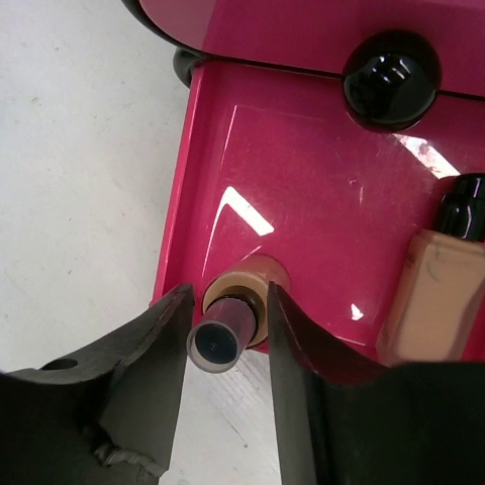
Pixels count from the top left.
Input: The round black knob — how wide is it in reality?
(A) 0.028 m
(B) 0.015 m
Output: (A) 0.028 m
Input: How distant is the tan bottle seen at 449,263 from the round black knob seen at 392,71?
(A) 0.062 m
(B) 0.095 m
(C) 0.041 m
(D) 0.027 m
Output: (B) 0.095 m
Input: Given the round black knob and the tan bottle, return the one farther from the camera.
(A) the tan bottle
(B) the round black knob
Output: (A) the tan bottle
